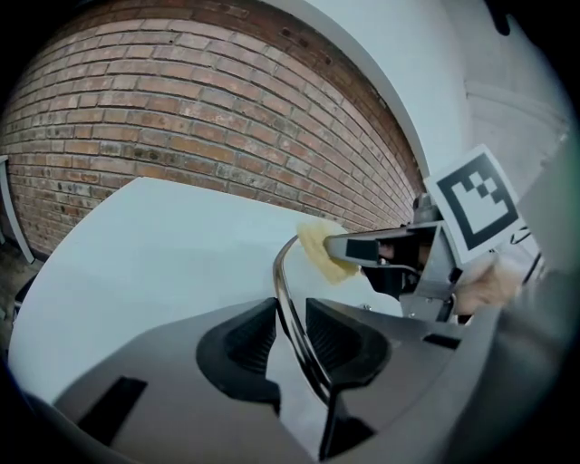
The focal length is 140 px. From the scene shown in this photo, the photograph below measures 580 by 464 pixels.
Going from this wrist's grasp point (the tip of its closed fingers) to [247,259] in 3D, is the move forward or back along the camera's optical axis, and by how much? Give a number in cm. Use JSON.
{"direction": "forward", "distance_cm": 11.1}

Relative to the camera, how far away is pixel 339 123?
0.495 metres

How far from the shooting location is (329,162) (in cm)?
59.5

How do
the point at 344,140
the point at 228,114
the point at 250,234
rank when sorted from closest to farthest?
the point at 250,234, the point at 228,114, the point at 344,140

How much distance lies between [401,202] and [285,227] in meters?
1.316

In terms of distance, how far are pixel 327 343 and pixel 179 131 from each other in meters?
0.609

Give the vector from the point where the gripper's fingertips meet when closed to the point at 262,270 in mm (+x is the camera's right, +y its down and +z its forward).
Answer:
(-52, 9, 106)

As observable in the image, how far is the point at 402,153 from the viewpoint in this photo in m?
0.731

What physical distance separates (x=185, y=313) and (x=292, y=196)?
589mm

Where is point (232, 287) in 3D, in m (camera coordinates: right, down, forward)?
(-0.075, 0.073, 0.166)

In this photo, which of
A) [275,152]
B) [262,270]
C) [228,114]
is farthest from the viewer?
[275,152]

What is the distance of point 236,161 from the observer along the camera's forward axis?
17.87 inches

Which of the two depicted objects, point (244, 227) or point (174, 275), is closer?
point (174, 275)

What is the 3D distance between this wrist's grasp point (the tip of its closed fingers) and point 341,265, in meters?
0.078

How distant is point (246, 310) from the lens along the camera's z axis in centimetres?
7.9

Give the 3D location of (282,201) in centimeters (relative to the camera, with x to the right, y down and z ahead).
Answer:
(-3.4, -14.3, 62.6)

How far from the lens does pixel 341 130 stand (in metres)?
0.519

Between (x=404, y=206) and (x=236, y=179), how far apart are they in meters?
1.524

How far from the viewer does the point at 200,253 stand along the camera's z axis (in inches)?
7.26

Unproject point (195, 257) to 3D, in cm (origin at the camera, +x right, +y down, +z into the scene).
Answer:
(-13.6, 3.7, 17.3)

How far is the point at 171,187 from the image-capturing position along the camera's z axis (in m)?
0.290

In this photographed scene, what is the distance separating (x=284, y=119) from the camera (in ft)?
1.382

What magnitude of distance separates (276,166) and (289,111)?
8.51 inches

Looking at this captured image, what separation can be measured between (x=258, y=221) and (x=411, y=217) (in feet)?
6.437

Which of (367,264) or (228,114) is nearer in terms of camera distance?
(367,264)

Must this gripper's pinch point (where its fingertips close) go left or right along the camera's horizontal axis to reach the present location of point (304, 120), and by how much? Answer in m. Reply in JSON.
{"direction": "right", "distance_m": 0.048}

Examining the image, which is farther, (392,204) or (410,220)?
(410,220)
